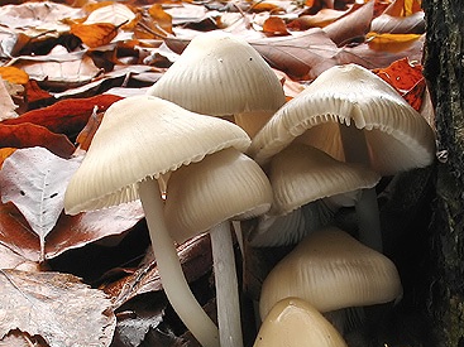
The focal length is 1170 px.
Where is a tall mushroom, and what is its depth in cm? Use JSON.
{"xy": [215, 213], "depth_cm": 31.3}
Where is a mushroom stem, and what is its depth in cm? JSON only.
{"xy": [228, 332], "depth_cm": 34.1}
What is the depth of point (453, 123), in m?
0.311
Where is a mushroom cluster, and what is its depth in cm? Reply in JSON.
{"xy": [323, 269], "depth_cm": 32.6}
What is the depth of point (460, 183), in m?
0.313
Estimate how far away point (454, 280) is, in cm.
32.5
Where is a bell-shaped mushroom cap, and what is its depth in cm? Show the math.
Pixel: (144, 149)
Endpoints: (67, 187), (218, 117)
Size in the image = sqrt((218 - 67)**2 + (187 - 117)**2) = 166 px
Real size ~ 4.3 cm
Distance from the camera = focal length * real size / size in the image = 1170 * 4.3 / 166 = 30.3 cm
